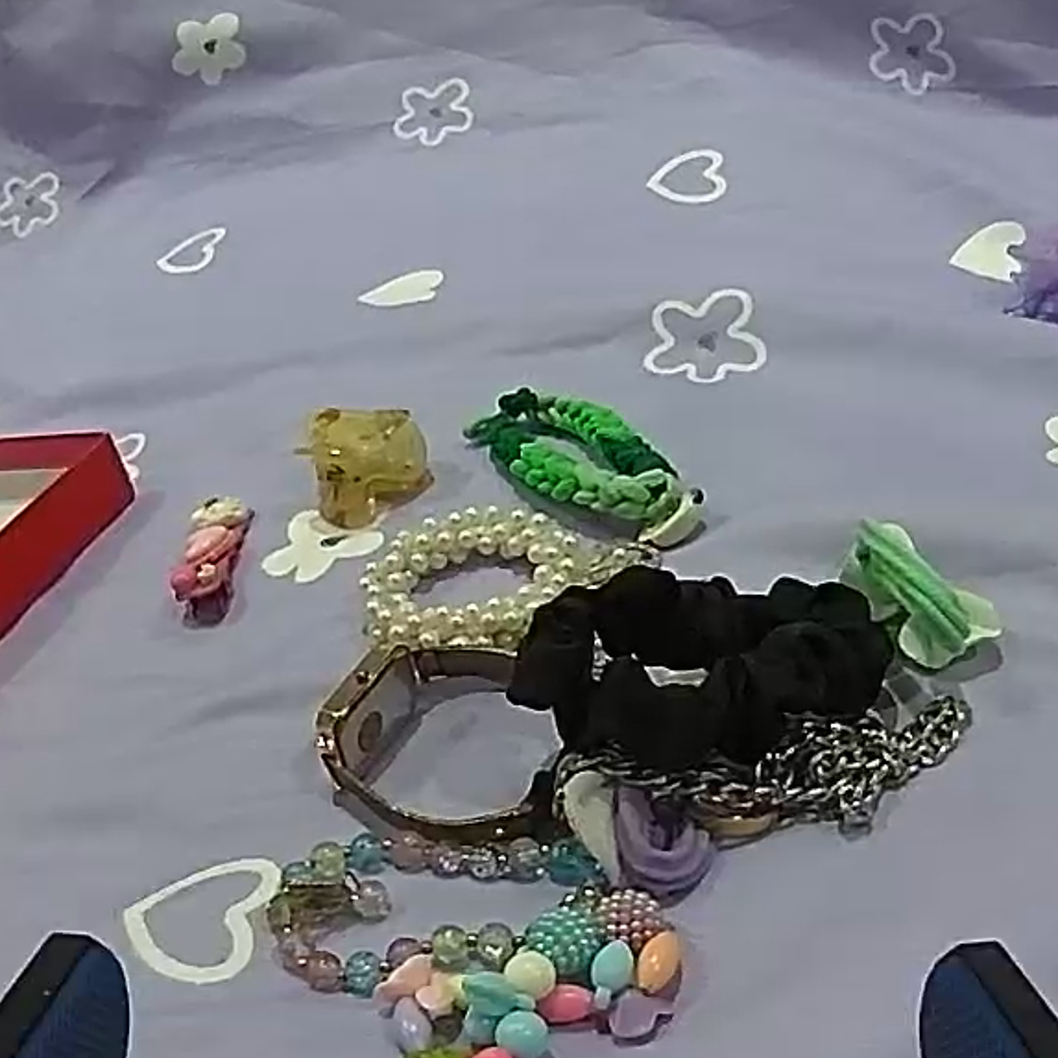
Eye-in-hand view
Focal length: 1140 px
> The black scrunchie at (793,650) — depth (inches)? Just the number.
9.6
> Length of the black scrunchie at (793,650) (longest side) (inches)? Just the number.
3.2
